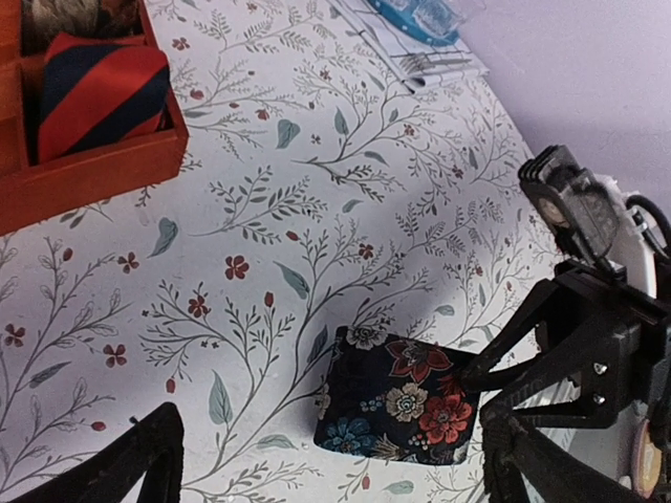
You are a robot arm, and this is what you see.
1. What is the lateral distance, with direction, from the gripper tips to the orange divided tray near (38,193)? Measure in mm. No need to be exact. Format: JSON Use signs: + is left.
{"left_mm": 152}
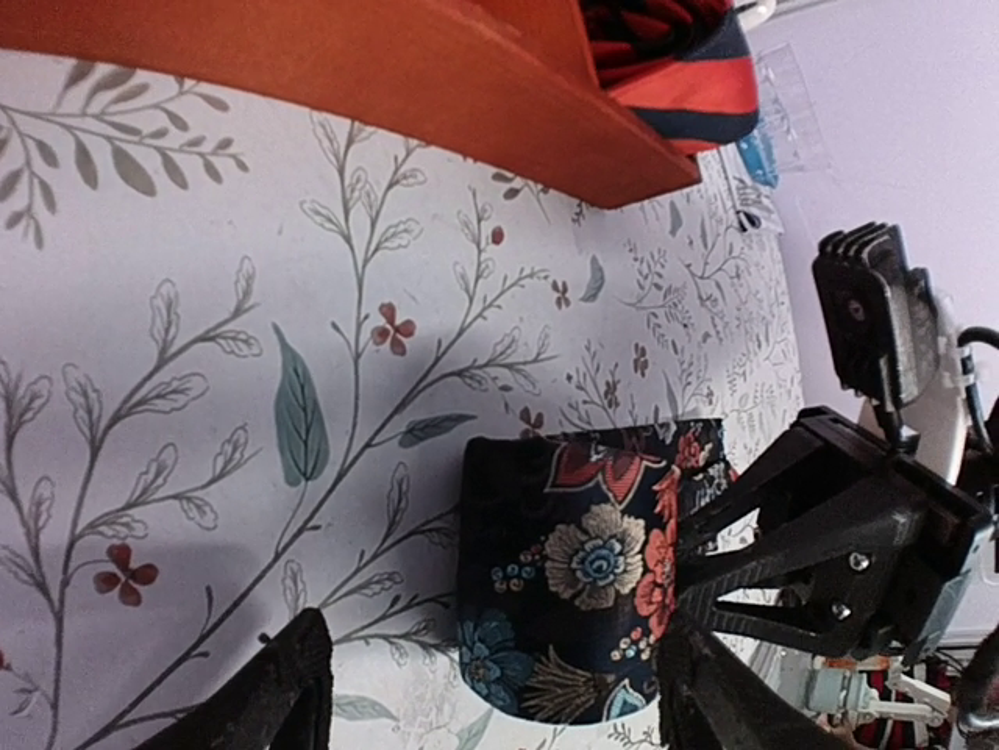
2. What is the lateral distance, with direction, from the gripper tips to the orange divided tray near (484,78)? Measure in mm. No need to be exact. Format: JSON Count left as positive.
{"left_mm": 3}
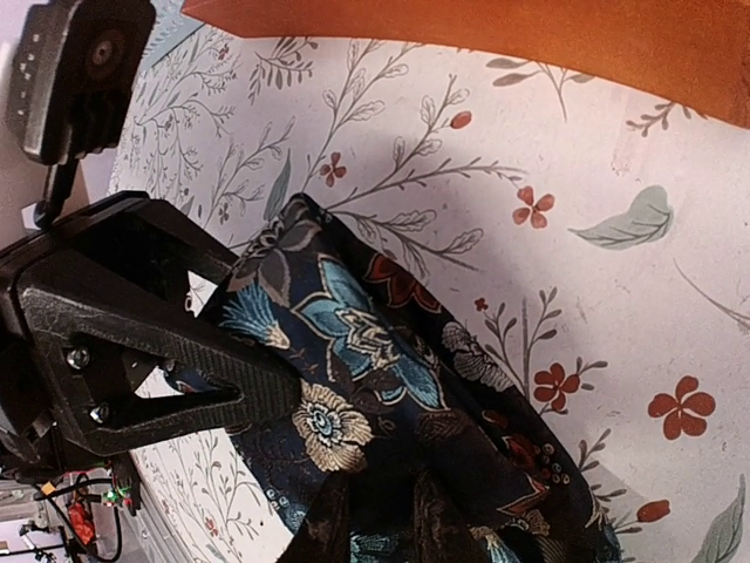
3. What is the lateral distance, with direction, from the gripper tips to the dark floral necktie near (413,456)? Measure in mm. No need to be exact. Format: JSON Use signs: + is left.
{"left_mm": -7}
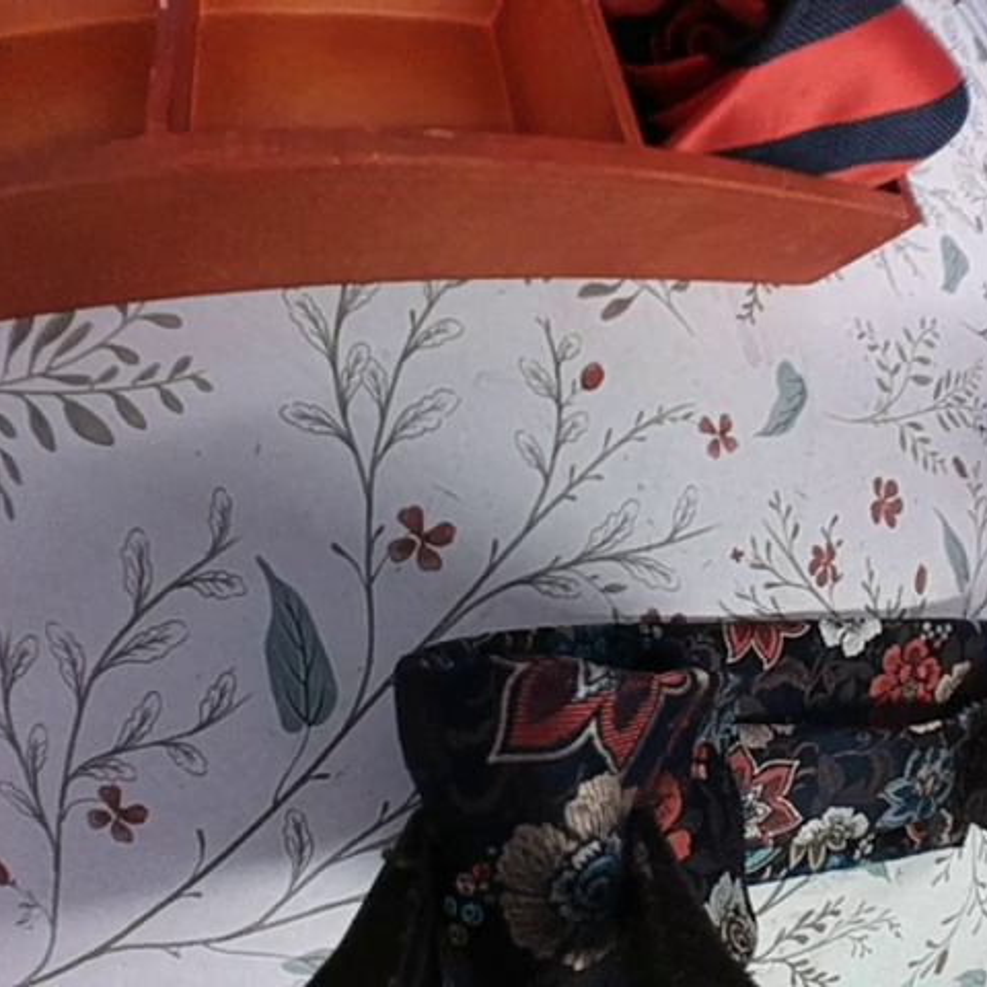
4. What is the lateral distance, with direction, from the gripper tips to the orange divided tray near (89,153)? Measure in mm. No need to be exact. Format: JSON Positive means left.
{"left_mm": 69}
